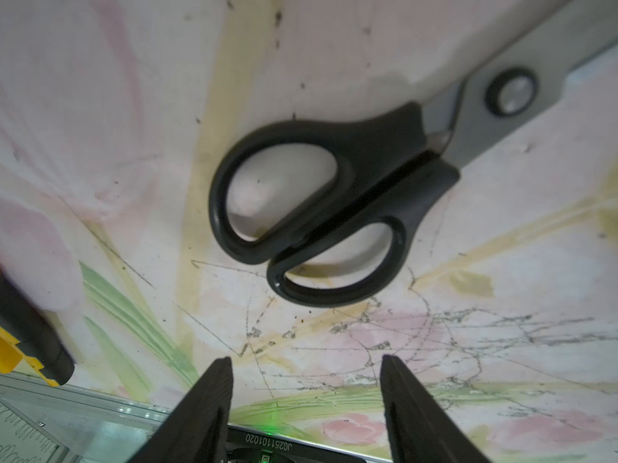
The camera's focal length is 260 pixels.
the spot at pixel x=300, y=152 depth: 7.8 centimetres
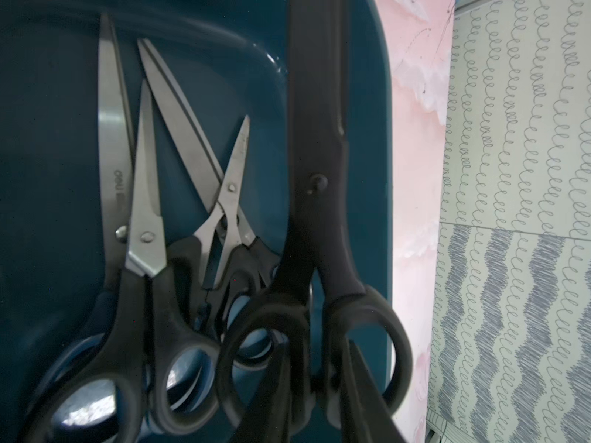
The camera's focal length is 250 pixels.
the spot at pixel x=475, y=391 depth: 41.3 centimetres
